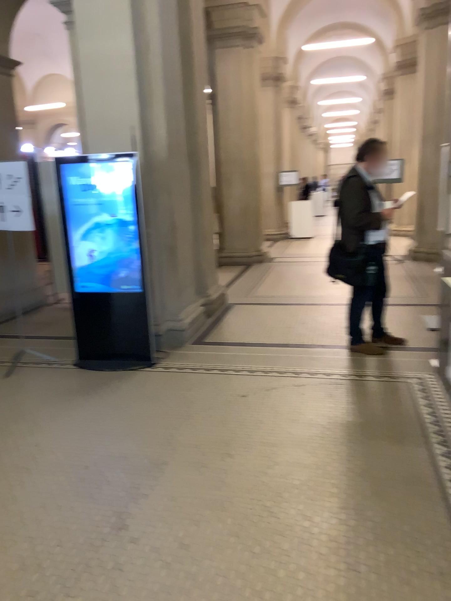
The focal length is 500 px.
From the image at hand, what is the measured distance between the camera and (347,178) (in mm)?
4074

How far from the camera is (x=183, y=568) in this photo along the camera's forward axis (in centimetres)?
204

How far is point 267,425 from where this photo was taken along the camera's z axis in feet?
10.5

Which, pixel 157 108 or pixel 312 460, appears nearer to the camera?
pixel 312 460

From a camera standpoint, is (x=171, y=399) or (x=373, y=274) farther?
(x=373, y=274)

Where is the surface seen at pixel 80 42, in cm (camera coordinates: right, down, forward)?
(-127, -222, 429)

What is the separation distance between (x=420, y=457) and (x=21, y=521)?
2092 mm

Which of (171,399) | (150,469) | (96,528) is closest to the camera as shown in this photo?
(96,528)

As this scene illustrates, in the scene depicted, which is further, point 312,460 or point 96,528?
point 312,460

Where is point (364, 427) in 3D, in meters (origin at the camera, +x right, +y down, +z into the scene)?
(0.86, 0.80, 3.11)

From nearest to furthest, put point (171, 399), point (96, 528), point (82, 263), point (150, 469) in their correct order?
point (96, 528)
point (150, 469)
point (171, 399)
point (82, 263)

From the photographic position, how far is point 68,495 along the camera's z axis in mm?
2561

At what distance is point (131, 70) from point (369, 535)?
4093 millimetres

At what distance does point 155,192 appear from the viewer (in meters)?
4.69

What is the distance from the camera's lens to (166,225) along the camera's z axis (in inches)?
194

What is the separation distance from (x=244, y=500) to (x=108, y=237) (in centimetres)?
263

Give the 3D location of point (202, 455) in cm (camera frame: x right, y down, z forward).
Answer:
(-14, 91, 288)

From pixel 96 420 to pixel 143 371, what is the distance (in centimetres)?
92

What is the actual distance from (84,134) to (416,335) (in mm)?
3558

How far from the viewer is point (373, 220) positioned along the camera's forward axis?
159 inches

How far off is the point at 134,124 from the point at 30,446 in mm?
2900

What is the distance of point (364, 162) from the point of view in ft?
13.7

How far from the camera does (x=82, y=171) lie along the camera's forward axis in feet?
13.9
